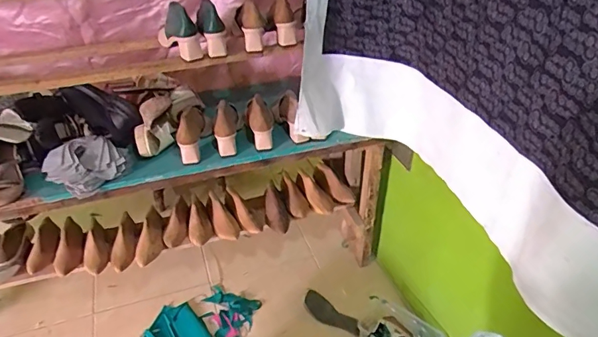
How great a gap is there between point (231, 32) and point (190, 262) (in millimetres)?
842

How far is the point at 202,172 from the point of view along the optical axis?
125.6 cm

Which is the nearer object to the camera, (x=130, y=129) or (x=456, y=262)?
(x=130, y=129)

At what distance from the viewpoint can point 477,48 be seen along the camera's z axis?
99.4 centimetres

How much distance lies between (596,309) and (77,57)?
1396mm

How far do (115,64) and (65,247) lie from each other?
624 mm

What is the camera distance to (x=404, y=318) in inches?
59.19

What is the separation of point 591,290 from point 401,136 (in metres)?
0.681

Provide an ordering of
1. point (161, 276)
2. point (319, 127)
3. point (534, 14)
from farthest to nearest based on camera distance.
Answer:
point (161, 276) → point (319, 127) → point (534, 14)

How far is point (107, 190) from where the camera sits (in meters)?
1.186

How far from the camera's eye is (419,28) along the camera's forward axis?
4.028ft

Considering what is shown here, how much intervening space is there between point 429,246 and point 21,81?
4.345ft

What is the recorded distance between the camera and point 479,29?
0.981 metres

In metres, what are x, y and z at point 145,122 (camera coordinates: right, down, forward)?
(-0.399, -0.120, 1.199)

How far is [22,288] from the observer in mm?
1701

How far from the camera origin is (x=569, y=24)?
73.4 cm

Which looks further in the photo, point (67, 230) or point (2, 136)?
point (67, 230)

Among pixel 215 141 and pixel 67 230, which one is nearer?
pixel 215 141

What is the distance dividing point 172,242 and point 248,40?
2.402 ft

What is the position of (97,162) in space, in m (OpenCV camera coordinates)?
(-0.507, -0.014, 1.163)

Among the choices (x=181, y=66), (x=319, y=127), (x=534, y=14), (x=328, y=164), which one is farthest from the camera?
(x=328, y=164)

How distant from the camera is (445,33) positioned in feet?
3.648

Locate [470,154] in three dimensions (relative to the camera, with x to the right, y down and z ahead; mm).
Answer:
(406, -34, 1093)
